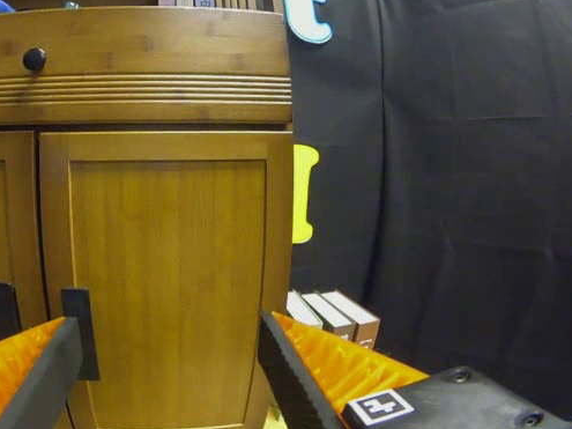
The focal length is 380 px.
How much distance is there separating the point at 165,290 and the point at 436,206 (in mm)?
915

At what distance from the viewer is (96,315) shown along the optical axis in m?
0.365

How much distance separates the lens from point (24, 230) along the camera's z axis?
0.318 metres

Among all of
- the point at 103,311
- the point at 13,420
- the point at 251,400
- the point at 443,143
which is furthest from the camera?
the point at 443,143

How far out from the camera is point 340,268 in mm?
1205

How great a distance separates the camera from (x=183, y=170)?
37.0 cm

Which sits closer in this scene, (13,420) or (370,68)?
(13,420)

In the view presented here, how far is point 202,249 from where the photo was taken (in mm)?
394

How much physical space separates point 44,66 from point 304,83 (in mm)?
840

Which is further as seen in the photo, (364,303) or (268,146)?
(364,303)

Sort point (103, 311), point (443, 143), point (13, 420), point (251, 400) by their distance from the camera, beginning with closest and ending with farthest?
point (13, 420) < point (103, 311) < point (251, 400) < point (443, 143)

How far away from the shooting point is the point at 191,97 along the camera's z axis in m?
0.364

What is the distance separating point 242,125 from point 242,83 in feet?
0.174

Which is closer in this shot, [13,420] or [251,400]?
[13,420]

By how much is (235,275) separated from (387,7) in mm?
1248

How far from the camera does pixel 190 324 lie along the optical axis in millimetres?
409

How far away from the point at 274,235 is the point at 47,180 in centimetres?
25.6

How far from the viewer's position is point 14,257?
0.318 meters

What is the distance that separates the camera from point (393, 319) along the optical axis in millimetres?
1181

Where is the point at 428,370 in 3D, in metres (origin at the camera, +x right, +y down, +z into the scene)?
(0.502, 0.576, 1.054)

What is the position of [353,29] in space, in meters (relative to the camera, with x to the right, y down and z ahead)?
(0.271, -0.675, 1.101)

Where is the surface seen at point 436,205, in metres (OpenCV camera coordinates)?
(0.466, -0.013, 1.077)

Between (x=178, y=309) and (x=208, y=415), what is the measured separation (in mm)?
218
